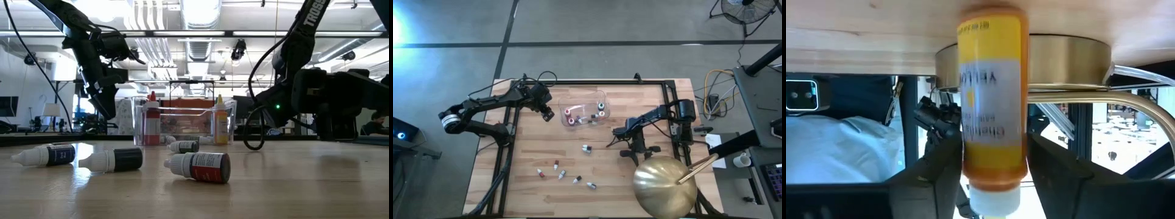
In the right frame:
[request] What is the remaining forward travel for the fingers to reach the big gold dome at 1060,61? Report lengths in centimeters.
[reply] 3.0 centimeters.
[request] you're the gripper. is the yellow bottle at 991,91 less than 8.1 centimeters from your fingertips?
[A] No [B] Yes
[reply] [B]
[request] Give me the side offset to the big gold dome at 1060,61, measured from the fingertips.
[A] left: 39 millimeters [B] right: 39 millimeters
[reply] [B]
